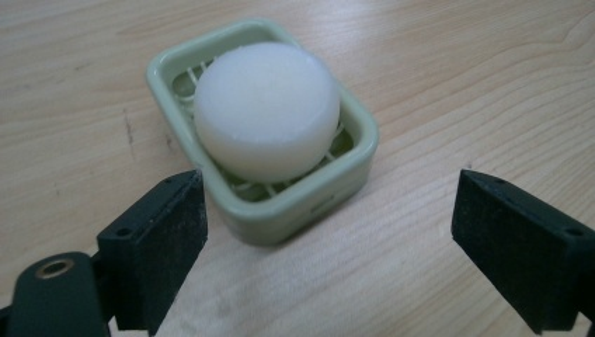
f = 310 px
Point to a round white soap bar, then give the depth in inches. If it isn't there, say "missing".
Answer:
265,108, 5.0 inches
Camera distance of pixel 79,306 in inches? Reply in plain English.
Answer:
I'd estimate 2.0 inches.
